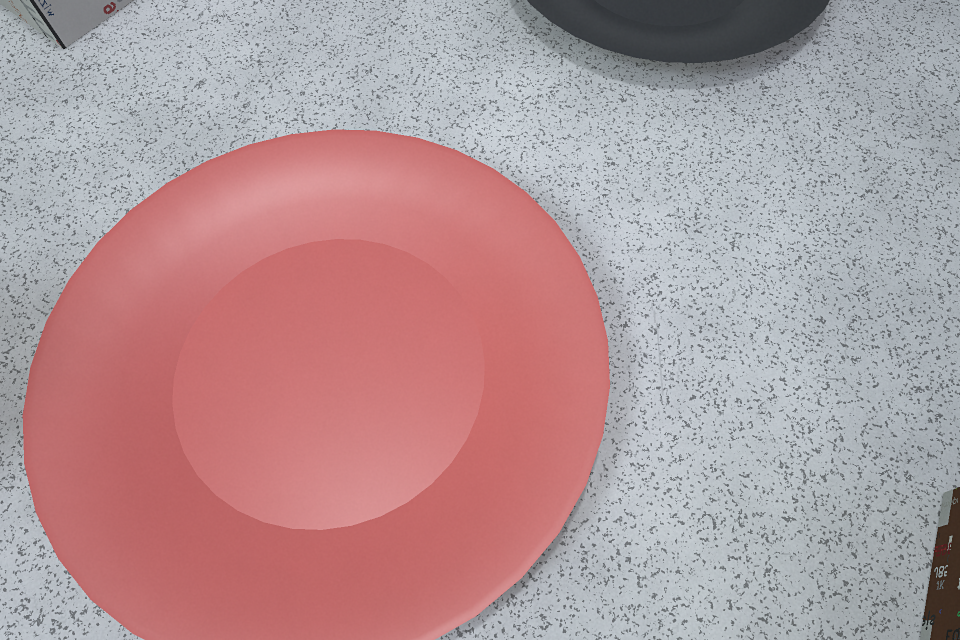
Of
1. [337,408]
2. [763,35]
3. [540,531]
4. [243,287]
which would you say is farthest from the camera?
[763,35]

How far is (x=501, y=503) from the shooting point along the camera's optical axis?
221mm

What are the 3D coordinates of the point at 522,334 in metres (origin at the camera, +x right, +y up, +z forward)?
(0.015, -0.005, 0.250)

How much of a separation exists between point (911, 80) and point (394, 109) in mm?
232

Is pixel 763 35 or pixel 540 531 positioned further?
pixel 763 35

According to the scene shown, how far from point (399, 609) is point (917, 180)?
26.4 cm

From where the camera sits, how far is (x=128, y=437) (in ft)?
0.77

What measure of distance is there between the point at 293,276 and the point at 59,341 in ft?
0.27

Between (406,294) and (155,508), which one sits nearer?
(155,508)

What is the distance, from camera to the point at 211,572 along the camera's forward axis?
21.4 cm

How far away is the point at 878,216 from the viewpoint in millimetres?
283

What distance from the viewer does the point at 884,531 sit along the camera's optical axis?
0.750 feet

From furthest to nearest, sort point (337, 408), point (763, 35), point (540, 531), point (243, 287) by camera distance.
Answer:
point (763, 35)
point (243, 287)
point (337, 408)
point (540, 531)

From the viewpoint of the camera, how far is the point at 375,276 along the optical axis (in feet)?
0.88

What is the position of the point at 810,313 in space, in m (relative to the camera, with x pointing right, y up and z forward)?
(0.124, 0.002, 0.264)

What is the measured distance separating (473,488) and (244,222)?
0.14 metres

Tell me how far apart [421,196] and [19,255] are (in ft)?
0.53

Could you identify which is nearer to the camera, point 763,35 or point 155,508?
point 155,508

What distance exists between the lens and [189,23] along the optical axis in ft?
1.10

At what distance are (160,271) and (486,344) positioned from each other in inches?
4.90

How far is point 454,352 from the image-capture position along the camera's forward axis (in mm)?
254

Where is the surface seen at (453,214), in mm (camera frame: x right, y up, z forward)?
(-10, 41, 270)

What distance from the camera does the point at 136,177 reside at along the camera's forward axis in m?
0.29
